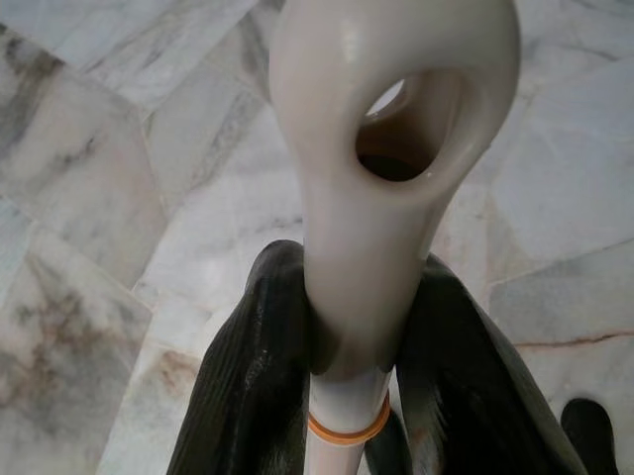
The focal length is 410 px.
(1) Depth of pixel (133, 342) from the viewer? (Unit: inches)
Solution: About 29.3in.
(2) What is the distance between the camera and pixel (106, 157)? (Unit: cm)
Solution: About 85.9cm.
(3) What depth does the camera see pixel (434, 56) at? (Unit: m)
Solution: About 0.073m.
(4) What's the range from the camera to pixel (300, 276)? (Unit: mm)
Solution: About 73mm.
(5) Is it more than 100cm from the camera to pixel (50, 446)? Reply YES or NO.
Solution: NO.
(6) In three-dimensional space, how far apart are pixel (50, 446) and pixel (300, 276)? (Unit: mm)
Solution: About 896mm.
